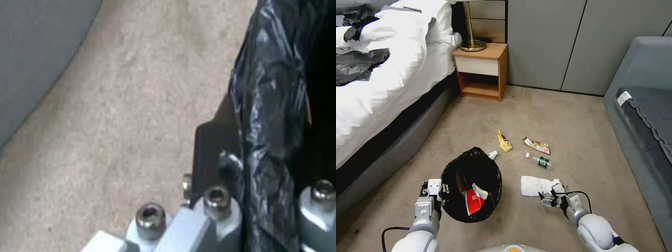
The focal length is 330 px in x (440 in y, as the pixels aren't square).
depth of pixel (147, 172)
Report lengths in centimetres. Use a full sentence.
As far as I can tell, pixel (147, 172) is 47.3 centimetres from the camera.
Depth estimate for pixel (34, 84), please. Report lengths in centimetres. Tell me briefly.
The distance from the camera to pixel (34, 84) is 56.5 centimetres.
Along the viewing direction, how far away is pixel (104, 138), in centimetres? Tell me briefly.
The camera is separated from pixel (104, 138) by 52.0 centimetres.
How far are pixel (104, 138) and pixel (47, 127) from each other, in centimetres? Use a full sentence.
The vector from pixel (104, 138) to pixel (47, 127) has a length of 10.9 centimetres.
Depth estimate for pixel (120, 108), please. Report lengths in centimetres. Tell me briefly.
Pixel (120, 108) has a depth from the camera of 53.8 centimetres.
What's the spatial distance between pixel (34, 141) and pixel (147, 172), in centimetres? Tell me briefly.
The distance of pixel (34, 141) from pixel (147, 172) is about 20.4 centimetres.
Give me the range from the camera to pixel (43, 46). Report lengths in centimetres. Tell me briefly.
Looking through the camera, pixel (43, 46) is about 55.6 centimetres away.
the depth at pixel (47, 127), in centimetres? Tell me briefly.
The z-distance from the camera to pixel (47, 127) is 56.0 centimetres.
